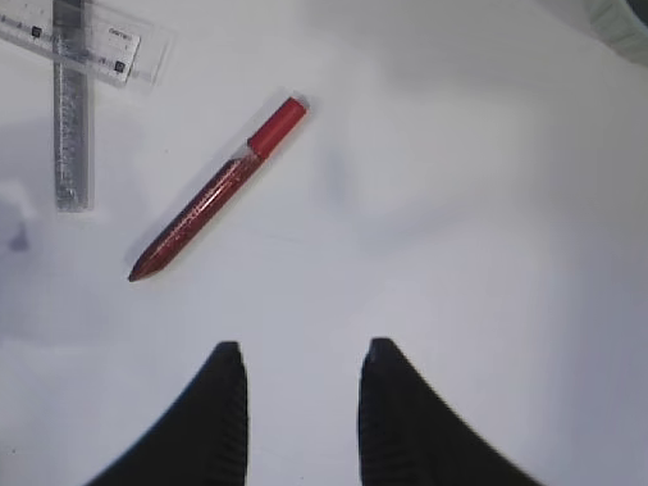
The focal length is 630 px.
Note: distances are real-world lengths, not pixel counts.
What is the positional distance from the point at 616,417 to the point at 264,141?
218 mm

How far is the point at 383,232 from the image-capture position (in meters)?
0.321

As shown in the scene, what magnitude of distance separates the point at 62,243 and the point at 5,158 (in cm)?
5.8

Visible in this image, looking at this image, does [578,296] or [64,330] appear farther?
[64,330]

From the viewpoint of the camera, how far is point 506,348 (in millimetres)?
317

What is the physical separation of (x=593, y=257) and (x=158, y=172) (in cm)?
22.6

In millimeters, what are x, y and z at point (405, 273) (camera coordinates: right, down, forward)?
(41, 16, 322)

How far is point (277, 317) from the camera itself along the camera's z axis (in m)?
0.338

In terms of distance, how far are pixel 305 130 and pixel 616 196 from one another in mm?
152

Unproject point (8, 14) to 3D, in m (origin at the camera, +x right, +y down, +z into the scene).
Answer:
(-0.170, -0.123, 0.334)

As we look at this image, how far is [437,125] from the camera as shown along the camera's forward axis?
30.9cm

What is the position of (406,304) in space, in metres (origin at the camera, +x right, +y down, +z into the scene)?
(0.042, 0.031, 0.324)

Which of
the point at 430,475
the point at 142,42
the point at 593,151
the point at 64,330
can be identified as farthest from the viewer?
the point at 64,330

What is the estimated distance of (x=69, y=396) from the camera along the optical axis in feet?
1.205

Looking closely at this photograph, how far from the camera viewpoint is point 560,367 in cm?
31.4

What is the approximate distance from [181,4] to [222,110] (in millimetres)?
59

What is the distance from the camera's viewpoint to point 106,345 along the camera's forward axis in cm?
35.9

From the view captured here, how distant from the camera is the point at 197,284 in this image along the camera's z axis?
13.54 inches

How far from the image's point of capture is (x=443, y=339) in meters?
0.322

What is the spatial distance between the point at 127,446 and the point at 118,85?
0.671 ft

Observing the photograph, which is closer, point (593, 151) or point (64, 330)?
point (593, 151)

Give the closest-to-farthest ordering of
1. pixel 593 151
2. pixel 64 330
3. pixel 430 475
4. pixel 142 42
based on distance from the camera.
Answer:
pixel 430 475 → pixel 593 151 → pixel 142 42 → pixel 64 330

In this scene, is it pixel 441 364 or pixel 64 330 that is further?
pixel 64 330
